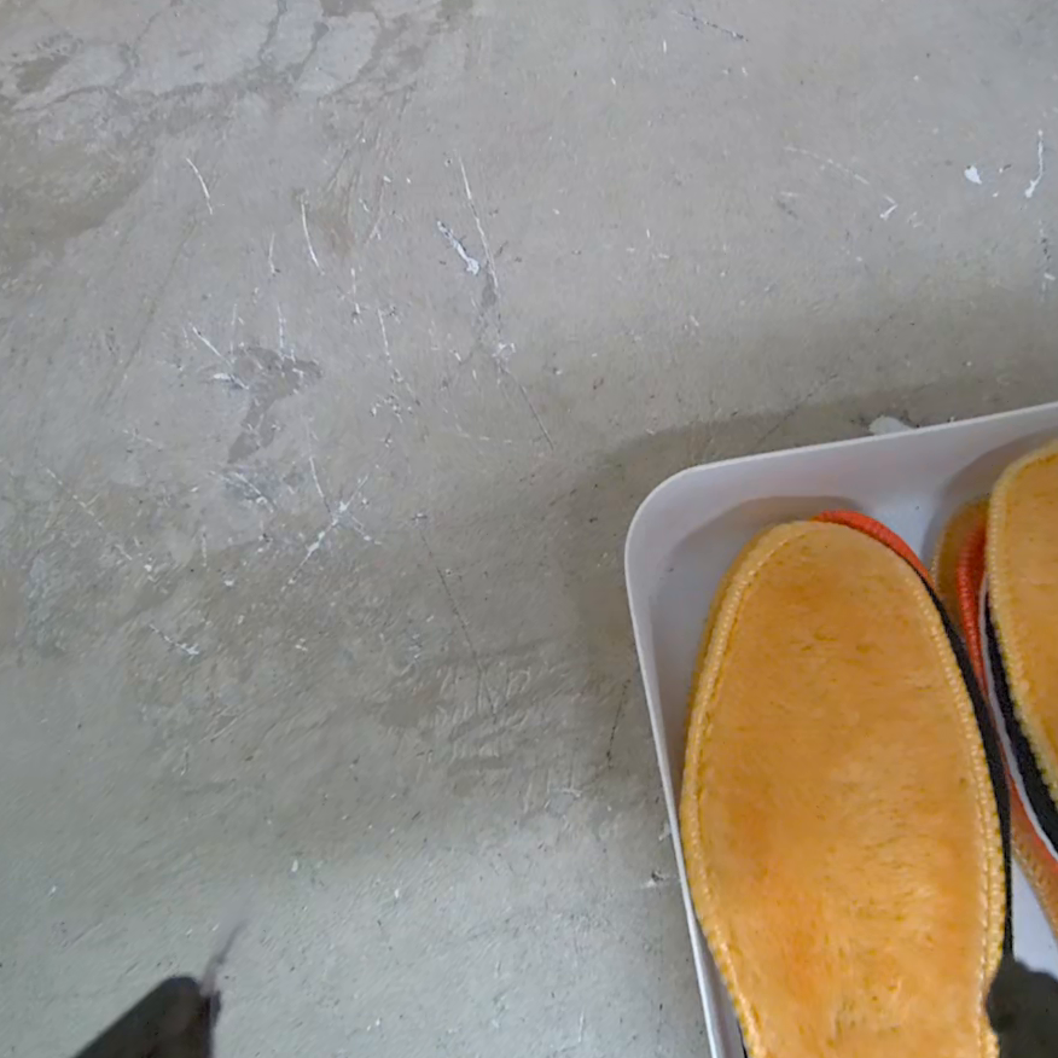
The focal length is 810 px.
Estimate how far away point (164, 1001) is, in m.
0.088
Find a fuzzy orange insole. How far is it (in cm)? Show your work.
Location: (838, 795)
Opposite edges: (704, 932), (1004, 905)
Apparent span = sqrt((1004 - 704)**2 + (932 - 905)**2) = 301 px
Actual span ~ 7.5 cm
Distance = focal length * actual span / apparent span = 810 * 7.5 / 301 = 20.2 cm
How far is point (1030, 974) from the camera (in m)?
0.094
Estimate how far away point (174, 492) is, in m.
0.275
